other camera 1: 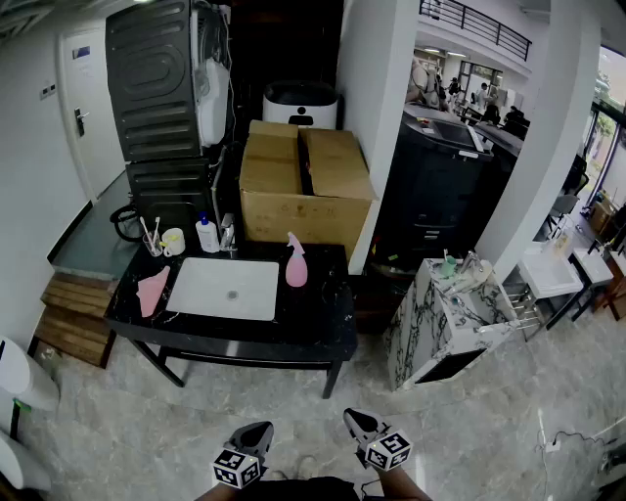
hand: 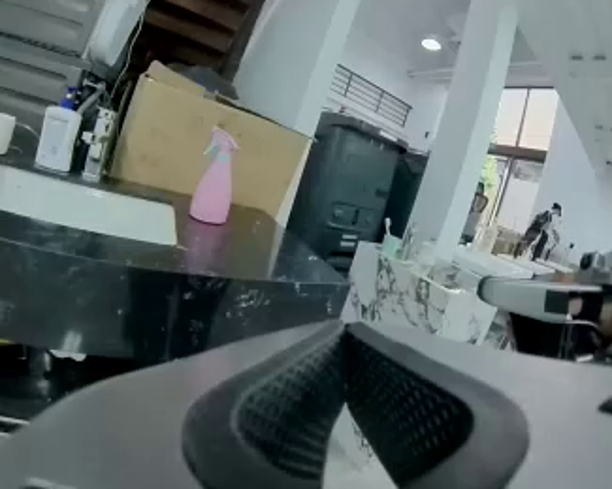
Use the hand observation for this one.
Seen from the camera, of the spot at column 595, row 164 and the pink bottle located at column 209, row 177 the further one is the spot at column 595, row 164.
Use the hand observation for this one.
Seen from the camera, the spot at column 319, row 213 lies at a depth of 1.39 meters.
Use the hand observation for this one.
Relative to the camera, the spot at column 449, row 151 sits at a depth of 1.37 meters.
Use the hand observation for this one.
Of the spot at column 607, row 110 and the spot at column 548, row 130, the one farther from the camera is the spot at column 548, row 130.
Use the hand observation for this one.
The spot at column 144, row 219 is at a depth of 0.51 meters.
